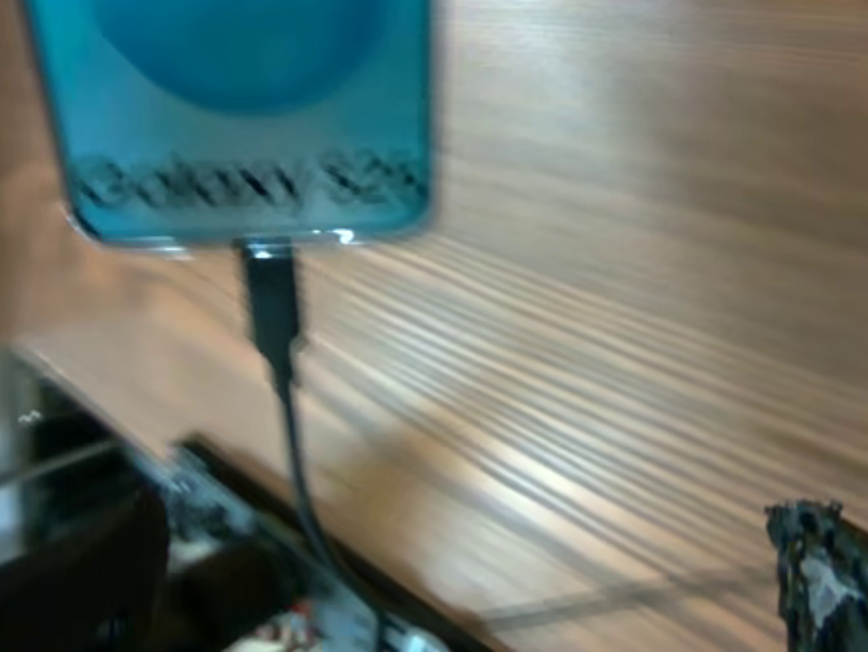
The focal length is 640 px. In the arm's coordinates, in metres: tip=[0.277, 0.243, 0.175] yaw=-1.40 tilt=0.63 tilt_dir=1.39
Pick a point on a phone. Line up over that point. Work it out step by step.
Phone: pixel (233, 54)
Where the gripper would land: (749, 298)
Offset right in the picture ≈ -0.052 m
Offset up in the picture ≈ 0.070 m
Picture right, in the arm's axes = (cos(yaw), sin(yaw)) = (cos(-1.40), sin(-1.40)) = (0.170, -0.985)
Picture up, in the arm's axes = (-sin(yaw), cos(yaw)) = (0.985, 0.170)
Move = offset right * picture right + offset up * picture up = -0.052 * (0.170, -0.985) + 0.070 * (0.985, 0.170) = (0.060, 0.063) m
New position = tip + move = (0.277, 0.243) + (0.060, 0.063) = (0.337, 0.306) m
Distance to move = sqrt(0.060^2 + 0.063^2) = 0.087 m
Lined up before moving (within 0.02 m)? 0.087 >= 0.02, so no
